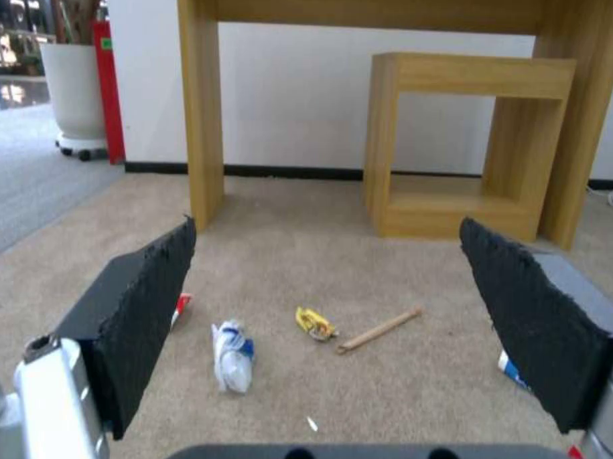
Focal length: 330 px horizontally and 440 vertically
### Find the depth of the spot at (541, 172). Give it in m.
Approximately 1.10m

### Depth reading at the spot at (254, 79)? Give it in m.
Approximately 1.55m

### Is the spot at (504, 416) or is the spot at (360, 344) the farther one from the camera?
The spot at (360, 344)

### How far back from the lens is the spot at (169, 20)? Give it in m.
Approximately 1.47m

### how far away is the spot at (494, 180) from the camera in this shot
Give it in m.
Approximately 1.37m

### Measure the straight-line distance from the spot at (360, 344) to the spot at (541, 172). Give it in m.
Approximately 0.86m

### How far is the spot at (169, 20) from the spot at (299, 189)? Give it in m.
Approximately 0.83m

